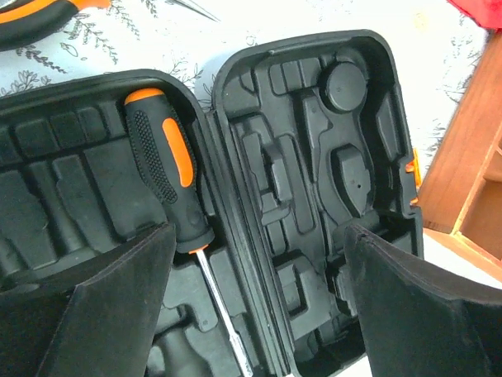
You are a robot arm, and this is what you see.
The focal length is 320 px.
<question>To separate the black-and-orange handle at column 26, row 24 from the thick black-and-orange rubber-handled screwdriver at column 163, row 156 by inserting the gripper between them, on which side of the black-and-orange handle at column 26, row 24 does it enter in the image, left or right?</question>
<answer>Right</answer>
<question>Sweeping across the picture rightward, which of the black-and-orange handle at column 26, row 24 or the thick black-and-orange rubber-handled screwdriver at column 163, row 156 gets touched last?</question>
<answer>The thick black-and-orange rubber-handled screwdriver</answer>
